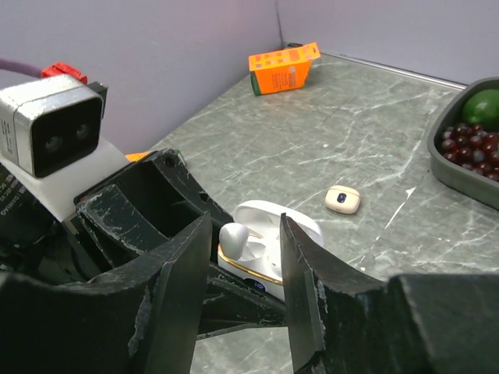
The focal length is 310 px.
> What is the current distance between the fingertips and the earbud at pixel (235, 234)? (in cm) Number only.
1.4
> Where is the charging case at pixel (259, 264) left-right relative to the gripper fingers, and how far? (in cm)
right by 0.8
